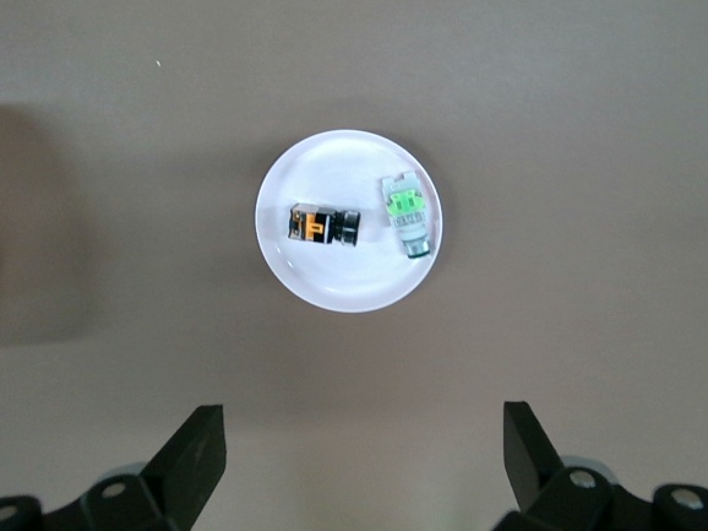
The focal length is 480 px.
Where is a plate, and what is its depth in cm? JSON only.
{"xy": [336, 168], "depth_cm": 46.7}
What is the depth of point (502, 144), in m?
0.46
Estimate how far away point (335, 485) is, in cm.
57.0
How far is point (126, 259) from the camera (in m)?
0.50
